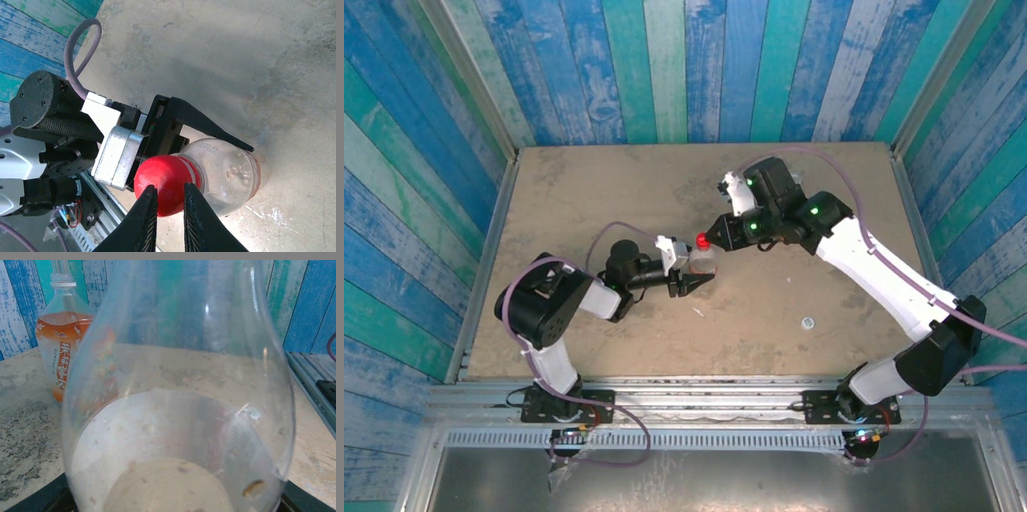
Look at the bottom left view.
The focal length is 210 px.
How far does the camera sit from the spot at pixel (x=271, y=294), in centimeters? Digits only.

56

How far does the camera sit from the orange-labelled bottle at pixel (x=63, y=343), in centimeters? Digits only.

28

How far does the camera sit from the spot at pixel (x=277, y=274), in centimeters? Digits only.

54

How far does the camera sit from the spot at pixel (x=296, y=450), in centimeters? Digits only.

28

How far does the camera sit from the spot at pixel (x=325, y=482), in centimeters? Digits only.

24

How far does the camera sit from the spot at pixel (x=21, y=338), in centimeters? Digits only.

57

